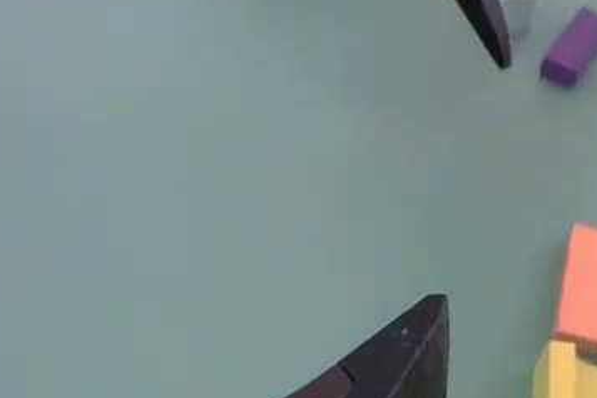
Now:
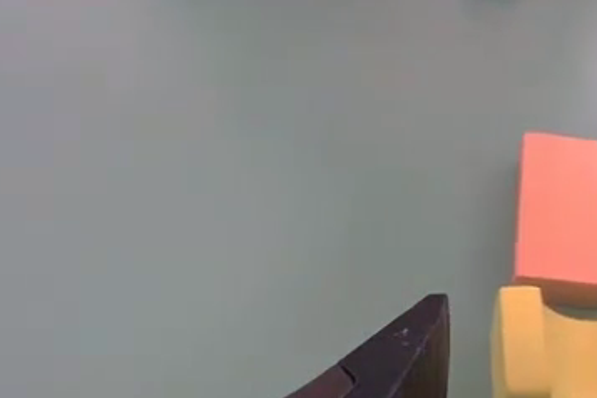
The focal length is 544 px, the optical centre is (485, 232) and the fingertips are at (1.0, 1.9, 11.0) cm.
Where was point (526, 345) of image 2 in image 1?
[561, 381]
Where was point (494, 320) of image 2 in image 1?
[539, 362]
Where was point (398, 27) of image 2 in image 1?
[484, 117]
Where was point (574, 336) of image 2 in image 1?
out of view
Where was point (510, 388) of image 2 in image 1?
out of view
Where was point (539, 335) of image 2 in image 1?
[572, 374]
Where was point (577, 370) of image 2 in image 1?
out of view
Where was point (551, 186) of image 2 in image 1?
[588, 268]
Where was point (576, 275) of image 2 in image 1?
out of view
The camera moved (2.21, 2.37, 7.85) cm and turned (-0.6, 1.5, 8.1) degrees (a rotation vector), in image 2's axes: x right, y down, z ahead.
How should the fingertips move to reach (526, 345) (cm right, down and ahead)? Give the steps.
Same point in image 1: (561, 381)
Lens distortion: small
Without the rotation = (561, 381) rotated by (0.6, -1.5, -8.1) degrees = (566, 363)
Disparity in x = 566 − 526 = 40 px
Pixels from centre = 566 − 485 = 81 px
Depth = (focal length × move right − pixels from centre × move ahead) ÷ disparity = (544 × 2.21 − 81 × 7.85) ÷ 40 = (1202.24 − 635.85) ÷ 40 = 566.39 ÷ 40 = 14.2 cm
Right of the camera = (x − centre x) × depth ÷ focal length = (526 − 485) × 14.2 ÷ 544 = 1.1 cm
Down from the camera = (y − centre y) × depth ÷ focal length = (345 − 232) × 14.2 ÷ 544 = 2.9 cm
Offset = (right, down, depth) − fingertips = (1.1, 2.9, 14.2) − (1.0, 1.9, 11.0) = (0.1, 1.0, 3.2) cm
Would the fingertips close on that exact spot? no
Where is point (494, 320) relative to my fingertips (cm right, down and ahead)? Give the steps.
Same point in image 1: (539, 362)
Lens distortion: small
Without the rotation = (539, 362) rotated by (0.6, -1.5, -8.1) degrees = (542, 348)
Disparity in x = 542 − 494 = 48 px
Pixels from centre = 542 − 485 = 57 px
Depth = (focal length × move right − pixels from centre × move ahead) ÷ disparity = (544 × 2.21 − 57 × 7.85) ÷ 48 = (1202.24 − 447.45) ÷ 48 = 754.79 ÷ 48 = 15.7 cm
Right of the camera = (x − centre x) × depth ÷ focal length = (494 − 485) × 15.7 ÷ 544 = 0.3 cm
Down from the camera = (y − centre y) × depth ÷ focal length = (320 − 232) × 15.7 ÷ 544 = 2.5 cm
Offset = (right, down, depth) − fingertips = (0.3, 2.5, 15.7) − (1.0, 1.9, 11.0) = (-0.7, 0.6, 4.7) cm
Would the fingertips close on that exact spot? no
